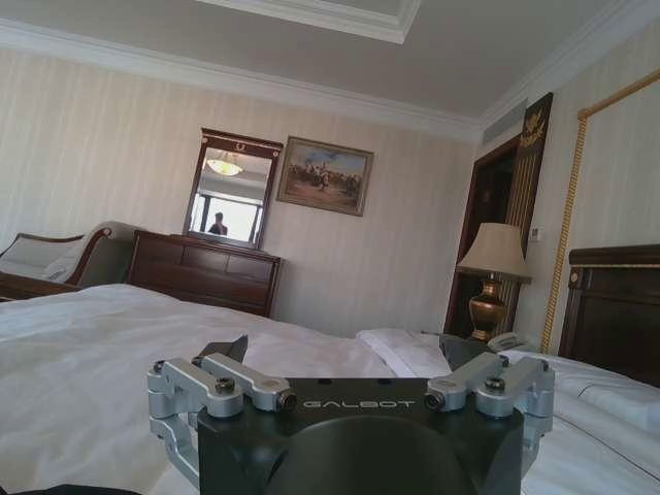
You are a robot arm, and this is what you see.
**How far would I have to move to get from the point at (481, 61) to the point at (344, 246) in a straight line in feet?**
5.9

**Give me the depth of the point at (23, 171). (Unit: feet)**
11.7

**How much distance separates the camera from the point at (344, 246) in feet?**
12.1

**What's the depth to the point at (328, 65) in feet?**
10.7

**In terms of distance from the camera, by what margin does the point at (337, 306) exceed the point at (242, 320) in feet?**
7.3

